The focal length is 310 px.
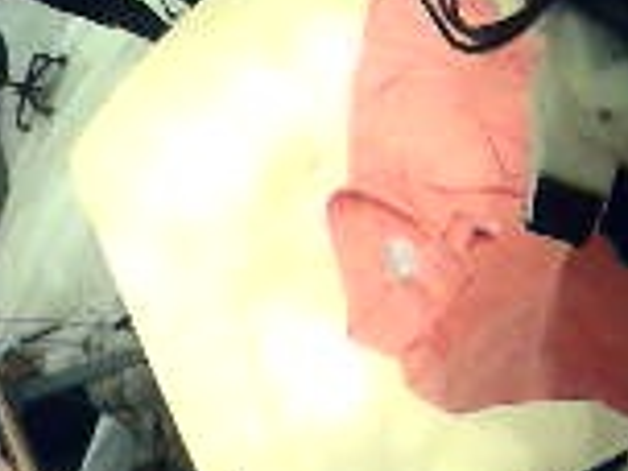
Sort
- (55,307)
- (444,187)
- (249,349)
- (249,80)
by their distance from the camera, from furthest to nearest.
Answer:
(55,307) > (249,80) > (249,349) > (444,187)

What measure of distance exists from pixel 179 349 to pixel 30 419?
1.599 meters

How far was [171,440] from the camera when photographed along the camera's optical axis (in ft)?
3.785

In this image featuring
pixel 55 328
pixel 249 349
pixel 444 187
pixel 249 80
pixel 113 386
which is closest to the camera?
pixel 444 187

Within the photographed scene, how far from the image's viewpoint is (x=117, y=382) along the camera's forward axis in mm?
1303

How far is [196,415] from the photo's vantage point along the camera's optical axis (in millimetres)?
379

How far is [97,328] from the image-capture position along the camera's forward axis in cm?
142.6

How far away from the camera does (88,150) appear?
1.627 feet

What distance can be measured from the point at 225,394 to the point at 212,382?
26 millimetres

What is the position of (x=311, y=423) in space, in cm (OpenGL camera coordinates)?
(1.0, -22.0, -33.4)

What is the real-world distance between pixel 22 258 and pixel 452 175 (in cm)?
280.6

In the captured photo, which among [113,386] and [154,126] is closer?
[154,126]

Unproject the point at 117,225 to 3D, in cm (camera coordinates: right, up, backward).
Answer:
(-31.3, 3.7, -45.6)

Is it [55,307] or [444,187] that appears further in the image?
[55,307]

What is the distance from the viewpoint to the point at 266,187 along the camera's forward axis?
0.385 metres

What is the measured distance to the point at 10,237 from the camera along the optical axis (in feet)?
6.184

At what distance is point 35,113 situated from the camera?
1847 millimetres

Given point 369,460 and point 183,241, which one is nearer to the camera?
point 369,460

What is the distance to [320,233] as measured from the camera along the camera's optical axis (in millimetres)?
361

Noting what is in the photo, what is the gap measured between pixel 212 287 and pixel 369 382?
0.228 meters

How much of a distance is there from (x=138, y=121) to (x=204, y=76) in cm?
13.3

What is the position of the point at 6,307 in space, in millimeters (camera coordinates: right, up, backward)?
(-2786, -432, -1892)

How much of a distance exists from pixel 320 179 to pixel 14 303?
9.717 ft
